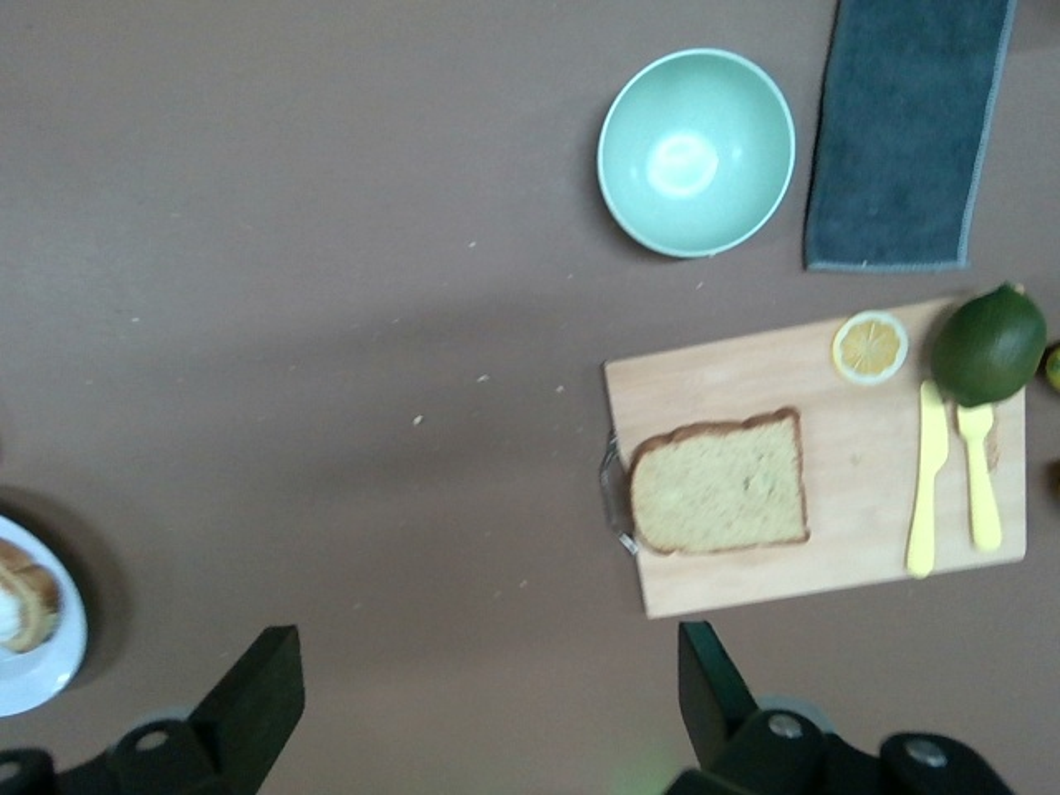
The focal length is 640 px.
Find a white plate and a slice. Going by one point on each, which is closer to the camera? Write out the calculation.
White plate: pixel (35, 674), depth ≈ 58.9 cm
Slice: pixel (716, 487), depth ≈ 52.1 cm
Compare the depths: 52.1 < 58.9
Closer to the camera: slice
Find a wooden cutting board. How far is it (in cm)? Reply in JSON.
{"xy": [858, 429], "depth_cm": 52.4}
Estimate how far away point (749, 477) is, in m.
0.520
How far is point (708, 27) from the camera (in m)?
0.459
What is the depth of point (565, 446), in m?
0.547
